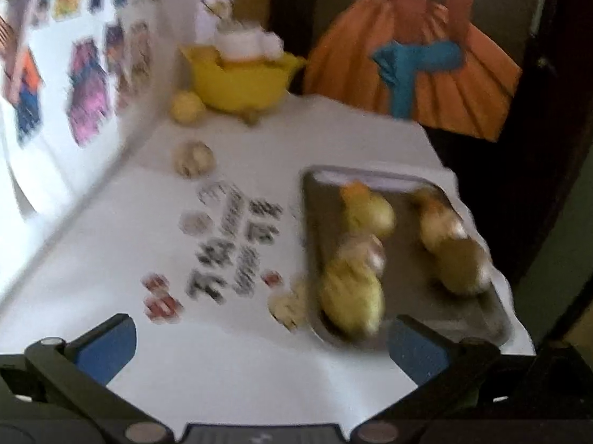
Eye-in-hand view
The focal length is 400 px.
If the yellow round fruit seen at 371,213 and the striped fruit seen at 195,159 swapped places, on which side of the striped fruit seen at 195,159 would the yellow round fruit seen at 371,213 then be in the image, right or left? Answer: left
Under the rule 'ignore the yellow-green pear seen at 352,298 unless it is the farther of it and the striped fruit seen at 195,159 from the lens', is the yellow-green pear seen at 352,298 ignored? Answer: yes
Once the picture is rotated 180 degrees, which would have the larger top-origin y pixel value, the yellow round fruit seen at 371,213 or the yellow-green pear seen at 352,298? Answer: the yellow round fruit
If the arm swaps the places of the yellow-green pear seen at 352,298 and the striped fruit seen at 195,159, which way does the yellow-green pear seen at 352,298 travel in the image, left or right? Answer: left
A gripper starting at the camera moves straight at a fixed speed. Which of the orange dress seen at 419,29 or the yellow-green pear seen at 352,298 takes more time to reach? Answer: the orange dress
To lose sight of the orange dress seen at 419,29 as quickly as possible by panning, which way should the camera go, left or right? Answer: left
